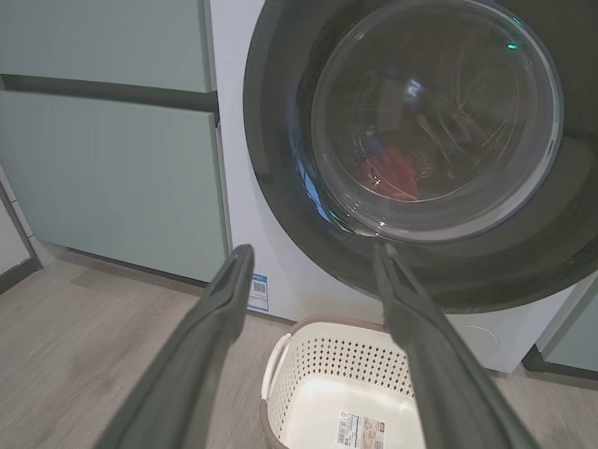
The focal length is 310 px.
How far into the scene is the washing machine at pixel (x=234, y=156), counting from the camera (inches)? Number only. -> 20
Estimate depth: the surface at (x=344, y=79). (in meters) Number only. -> 0.41
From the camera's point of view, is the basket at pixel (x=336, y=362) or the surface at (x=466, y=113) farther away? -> basket at pixel (x=336, y=362)
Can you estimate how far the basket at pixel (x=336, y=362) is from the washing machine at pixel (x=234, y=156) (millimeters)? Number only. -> 424
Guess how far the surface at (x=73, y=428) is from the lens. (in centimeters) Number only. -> 56
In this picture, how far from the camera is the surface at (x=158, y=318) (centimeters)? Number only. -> 77
